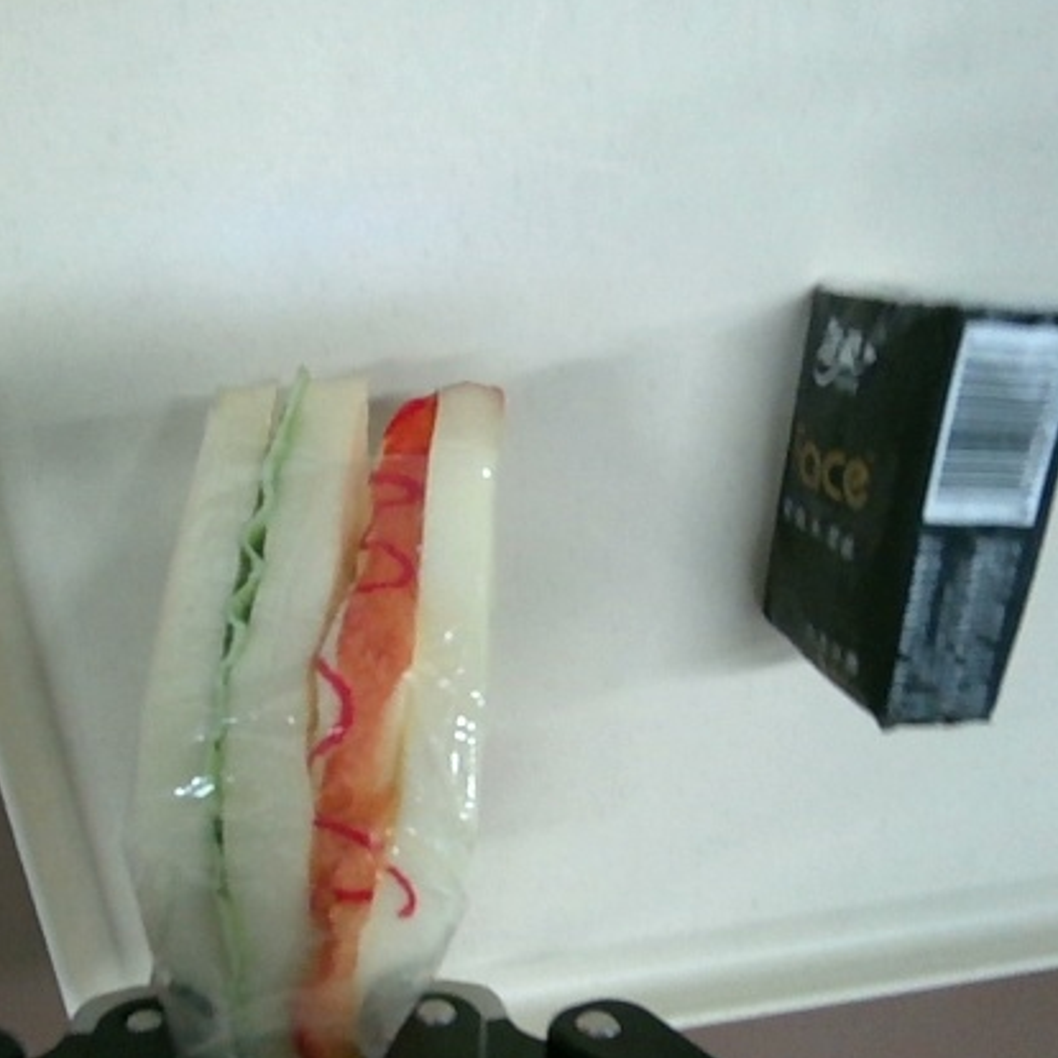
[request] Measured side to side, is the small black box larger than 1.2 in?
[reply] yep
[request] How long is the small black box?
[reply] It's about 3.0 in long.
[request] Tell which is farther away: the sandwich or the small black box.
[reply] I'd go with the small black box.
